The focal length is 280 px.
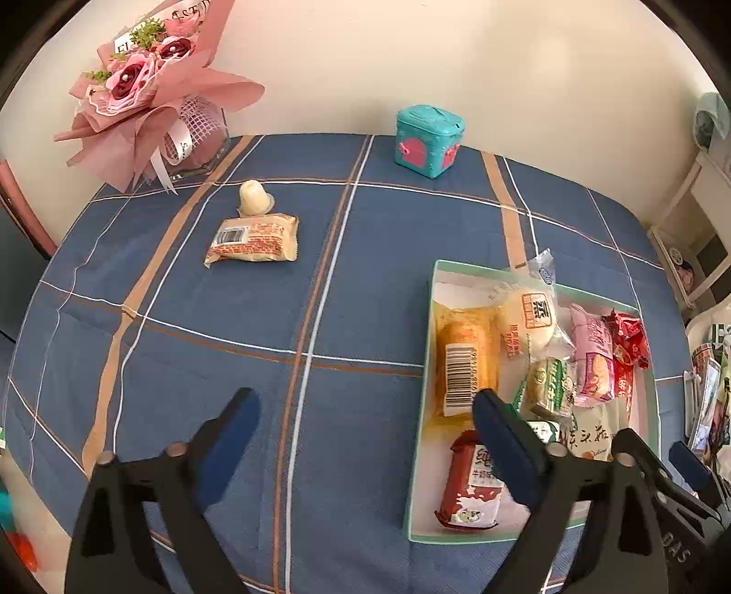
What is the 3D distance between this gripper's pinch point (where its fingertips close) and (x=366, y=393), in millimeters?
93

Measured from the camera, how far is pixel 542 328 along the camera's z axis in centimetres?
19.7

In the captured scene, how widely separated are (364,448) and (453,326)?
4.51 inches

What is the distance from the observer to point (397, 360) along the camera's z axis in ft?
0.764

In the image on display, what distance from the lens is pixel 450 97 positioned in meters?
0.334

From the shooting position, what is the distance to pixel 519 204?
33.4 cm

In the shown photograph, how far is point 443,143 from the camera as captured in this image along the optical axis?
29.9cm

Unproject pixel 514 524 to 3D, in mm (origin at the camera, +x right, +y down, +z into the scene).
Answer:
(126, 177, 161)

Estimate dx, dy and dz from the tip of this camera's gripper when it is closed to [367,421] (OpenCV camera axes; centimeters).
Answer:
(0.3, 4.8, 7.8)

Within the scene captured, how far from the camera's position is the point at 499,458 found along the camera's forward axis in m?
0.082

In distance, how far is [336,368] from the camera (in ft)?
0.749

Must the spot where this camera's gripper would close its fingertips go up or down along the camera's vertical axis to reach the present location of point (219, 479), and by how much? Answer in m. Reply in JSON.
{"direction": "down", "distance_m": 0.017}

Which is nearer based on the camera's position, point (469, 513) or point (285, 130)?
point (469, 513)

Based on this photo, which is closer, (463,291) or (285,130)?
(463,291)

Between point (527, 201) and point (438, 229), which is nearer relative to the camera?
point (438, 229)

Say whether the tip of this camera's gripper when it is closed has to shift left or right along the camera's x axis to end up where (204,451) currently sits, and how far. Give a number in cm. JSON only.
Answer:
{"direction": "left", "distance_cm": 4.7}

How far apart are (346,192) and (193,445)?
1.060 ft

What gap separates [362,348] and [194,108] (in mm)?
370

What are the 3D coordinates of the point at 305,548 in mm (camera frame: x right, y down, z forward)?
(-45, 179, 156)

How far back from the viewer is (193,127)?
25.1 cm

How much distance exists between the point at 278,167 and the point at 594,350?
1.486ft

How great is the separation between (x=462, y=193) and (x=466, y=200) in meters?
0.014

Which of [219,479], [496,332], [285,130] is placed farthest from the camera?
[285,130]

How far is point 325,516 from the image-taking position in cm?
17.1

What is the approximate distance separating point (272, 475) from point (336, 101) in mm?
510

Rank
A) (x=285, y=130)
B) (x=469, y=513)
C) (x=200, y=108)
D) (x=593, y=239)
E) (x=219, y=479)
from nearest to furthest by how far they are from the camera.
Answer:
(x=219, y=479)
(x=469, y=513)
(x=200, y=108)
(x=593, y=239)
(x=285, y=130)

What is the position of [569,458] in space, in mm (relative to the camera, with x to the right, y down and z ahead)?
(62, 44, 60)
